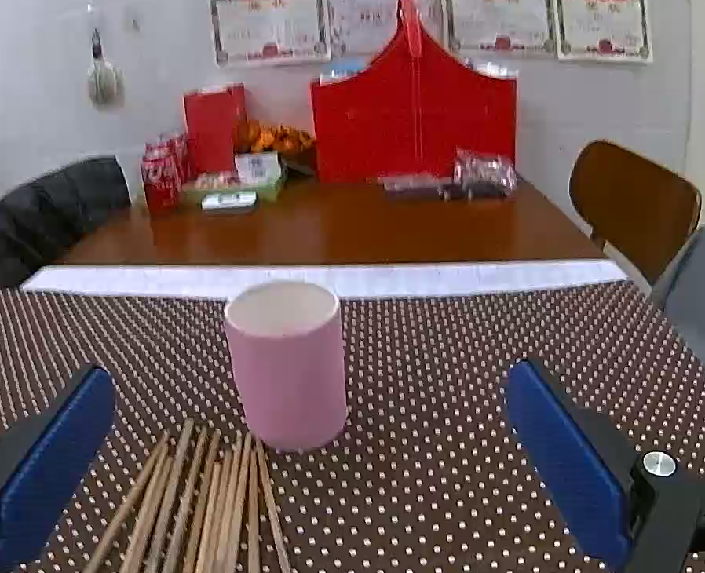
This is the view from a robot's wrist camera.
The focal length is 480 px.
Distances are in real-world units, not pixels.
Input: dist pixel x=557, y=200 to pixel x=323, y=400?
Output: 41 in
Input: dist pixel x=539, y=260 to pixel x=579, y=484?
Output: 22 in
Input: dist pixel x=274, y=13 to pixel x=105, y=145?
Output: 23 in
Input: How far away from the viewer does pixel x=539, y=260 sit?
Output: 24 in
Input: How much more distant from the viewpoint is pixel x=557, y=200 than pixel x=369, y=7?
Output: 8 in
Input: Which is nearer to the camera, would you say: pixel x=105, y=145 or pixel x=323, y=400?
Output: Pixel x=323, y=400
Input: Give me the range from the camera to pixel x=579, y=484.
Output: 3 in
